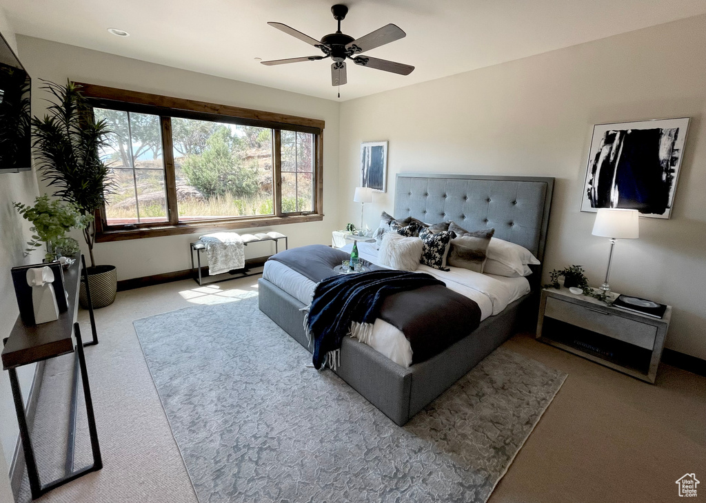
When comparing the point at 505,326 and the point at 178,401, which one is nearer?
the point at 178,401

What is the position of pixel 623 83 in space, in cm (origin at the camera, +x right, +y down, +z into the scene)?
(224, -140, 271)

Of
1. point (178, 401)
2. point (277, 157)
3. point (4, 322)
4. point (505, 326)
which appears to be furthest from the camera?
point (277, 157)

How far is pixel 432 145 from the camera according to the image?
13.9 ft

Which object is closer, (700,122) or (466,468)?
(466,468)

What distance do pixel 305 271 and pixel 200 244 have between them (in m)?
2.03

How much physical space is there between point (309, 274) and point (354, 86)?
118 inches

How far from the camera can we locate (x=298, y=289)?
9.50ft

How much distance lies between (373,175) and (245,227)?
2.12m

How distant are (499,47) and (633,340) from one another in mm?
2731

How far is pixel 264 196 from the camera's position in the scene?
518 cm

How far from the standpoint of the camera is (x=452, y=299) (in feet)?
7.88

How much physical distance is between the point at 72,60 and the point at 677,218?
18.8ft

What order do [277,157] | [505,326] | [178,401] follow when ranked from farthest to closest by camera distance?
[277,157], [505,326], [178,401]

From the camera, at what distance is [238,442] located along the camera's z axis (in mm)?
1873

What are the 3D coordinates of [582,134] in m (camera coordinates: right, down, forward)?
(2.09, -1.06, 2.98)

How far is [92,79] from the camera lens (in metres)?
3.47

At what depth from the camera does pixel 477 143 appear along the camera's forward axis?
3771 millimetres

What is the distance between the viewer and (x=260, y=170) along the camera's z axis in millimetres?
5051

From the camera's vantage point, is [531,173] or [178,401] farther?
[531,173]

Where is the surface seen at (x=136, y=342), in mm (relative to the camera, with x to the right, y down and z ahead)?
(-1919, 802, 2898)

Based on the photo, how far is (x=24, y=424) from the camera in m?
1.41

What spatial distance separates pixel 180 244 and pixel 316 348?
2982 millimetres
